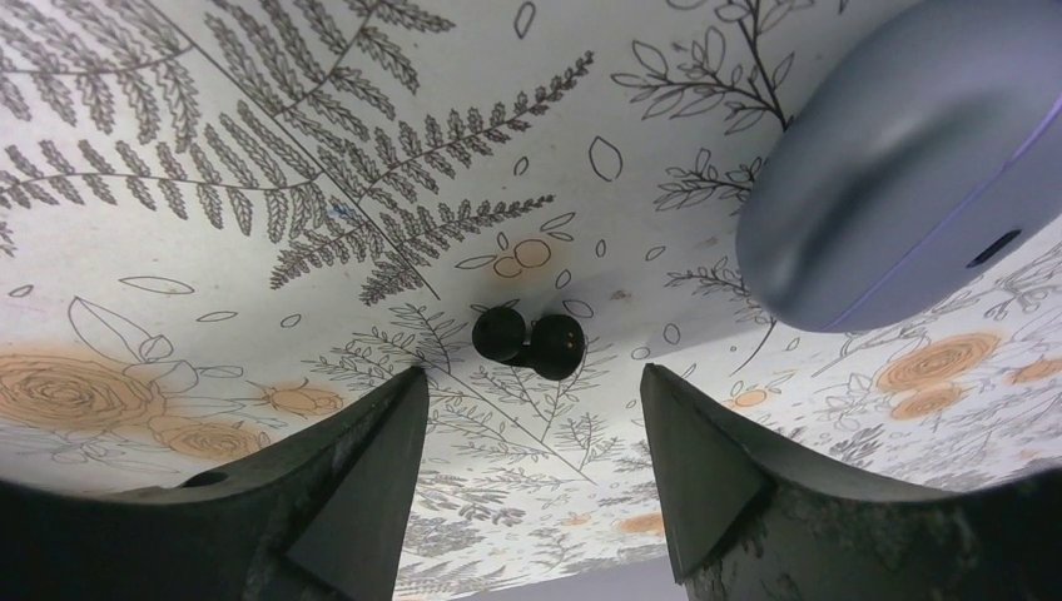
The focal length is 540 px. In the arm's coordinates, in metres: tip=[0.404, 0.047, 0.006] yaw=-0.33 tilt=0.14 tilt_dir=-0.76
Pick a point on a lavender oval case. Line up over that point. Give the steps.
Lavender oval case: pixel (908, 184)
Where the gripper would land: (531, 361)
Error right in the picture ≈ 0.052 m
Error up in the picture ≈ 0.080 m
Picture right, in the arm's axes = (cos(yaw), sin(yaw)) = (cos(-0.33), sin(-0.33)) = (0.946, -0.324)
Picture up, in the arm's axes = (-sin(yaw), cos(yaw)) = (0.324, 0.946)
Move = error right × picture right + error up × picture up = 0.052 × (0.946, -0.324) + 0.080 × (0.324, 0.946) = (0.075, 0.059) m
Goal = tip + move = (0.404, 0.047) + (0.075, 0.059) = (0.479, 0.106) m
Length of the move = √(0.075² + 0.059²) = 0.095 m
Already lined up (within 0.02 m)? 0.095 ≥ 0.02, so no
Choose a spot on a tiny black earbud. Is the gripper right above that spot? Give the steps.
Tiny black earbud: pixel (555, 351)
Where the gripper would land: (531, 361)
Error right in the picture ≈ 0.005 m
Error up in the picture ≈ 0.023 m
Picture right, in the arm's axes = (cos(yaw), sin(yaw)) = (cos(-0.33), sin(-0.33)) = (0.946, -0.324)
Picture up, in the arm's axes = (-sin(yaw), cos(yaw)) = (0.324, 0.946)
Move = error right × picture right + error up × picture up = 0.005 × (0.946, -0.324) + 0.023 × (0.324, 0.946) = (0.012, 0.020) m
Goal = tip + move = (0.404, 0.047) + (0.012, 0.020) = (0.416, 0.067) m
Length of the move = √(0.012² + 0.020²) = 0.023 m
Lined up (within 0.02 m)? 0.023 ≥ 0.02, so no
